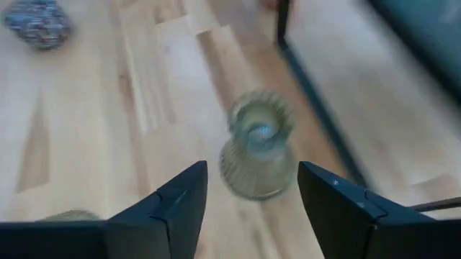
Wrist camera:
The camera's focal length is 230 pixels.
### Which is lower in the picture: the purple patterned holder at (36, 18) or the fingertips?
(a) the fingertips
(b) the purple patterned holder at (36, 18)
(a)

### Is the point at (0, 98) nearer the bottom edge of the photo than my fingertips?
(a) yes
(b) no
(b)

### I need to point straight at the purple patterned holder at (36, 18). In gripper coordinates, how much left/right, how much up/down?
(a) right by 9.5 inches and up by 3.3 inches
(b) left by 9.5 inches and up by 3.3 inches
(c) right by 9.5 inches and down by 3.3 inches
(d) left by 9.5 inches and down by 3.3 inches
(b)

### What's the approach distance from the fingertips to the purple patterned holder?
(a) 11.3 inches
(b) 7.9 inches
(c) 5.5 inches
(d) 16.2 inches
(b)

